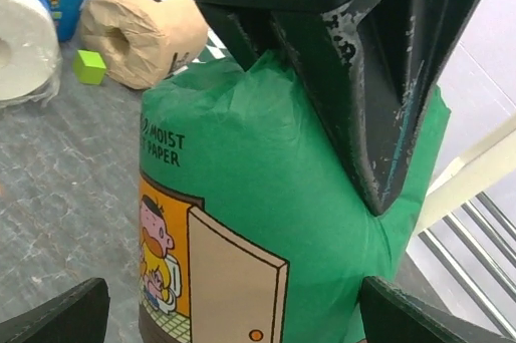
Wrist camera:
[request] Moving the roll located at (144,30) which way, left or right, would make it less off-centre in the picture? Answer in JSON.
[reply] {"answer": "right"}
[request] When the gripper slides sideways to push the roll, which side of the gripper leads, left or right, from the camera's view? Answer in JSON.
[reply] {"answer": "left"}
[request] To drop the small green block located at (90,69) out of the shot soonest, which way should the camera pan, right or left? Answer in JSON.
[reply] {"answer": "right"}
